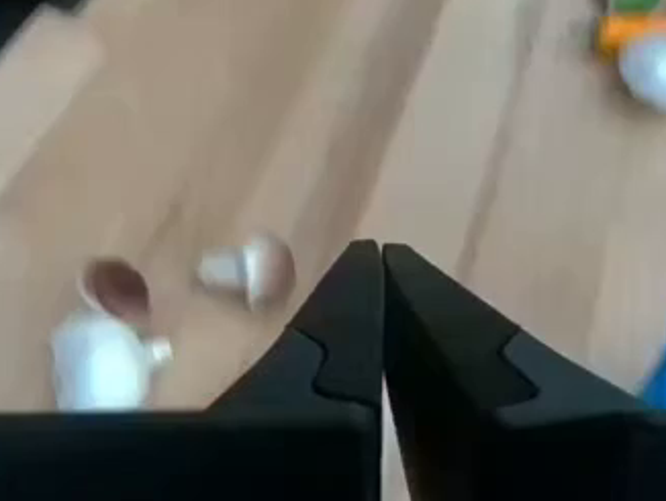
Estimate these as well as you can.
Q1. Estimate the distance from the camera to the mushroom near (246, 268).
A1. 22.7 centimeters

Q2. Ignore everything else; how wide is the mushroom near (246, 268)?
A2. 2.2 centimeters

